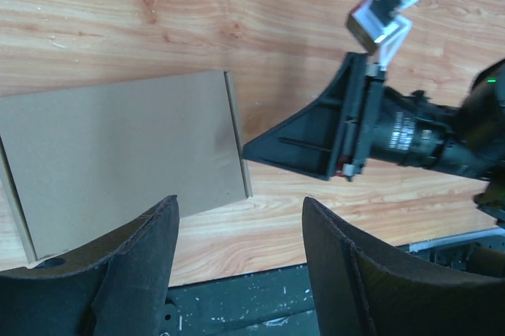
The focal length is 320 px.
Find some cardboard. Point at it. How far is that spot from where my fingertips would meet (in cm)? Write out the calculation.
Where the fingertips would meet: at (239, 201), depth ≈ 14.9 cm
Cardboard: at (104, 146), depth ≈ 29.6 cm
Forward = object depth − fingertip depth = 29.6 − 14.9 = 14.7 cm
Right of the fingertips ≈ -12.9 cm
Down from the fingertips ≈ -3.4 cm
Total distance = √(forward² + right² + down²) = √(14.7² + (-12.9)² + (-3.4)²) = 19.9 cm
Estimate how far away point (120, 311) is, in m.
0.077
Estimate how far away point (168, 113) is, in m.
0.317
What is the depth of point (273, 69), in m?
0.361
